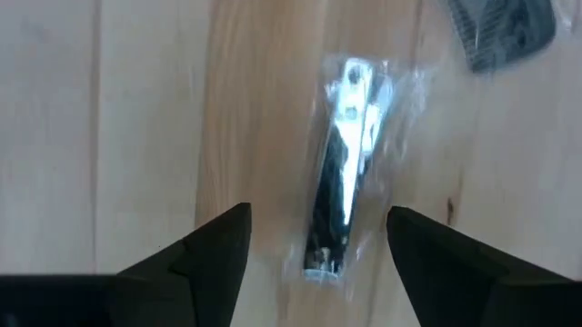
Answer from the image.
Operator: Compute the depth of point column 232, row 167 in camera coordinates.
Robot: Close to 119 millimeters.
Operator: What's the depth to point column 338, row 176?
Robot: Roughly 116 millimeters from the viewpoint.
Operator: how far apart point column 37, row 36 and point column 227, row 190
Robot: I get 99 millimeters.
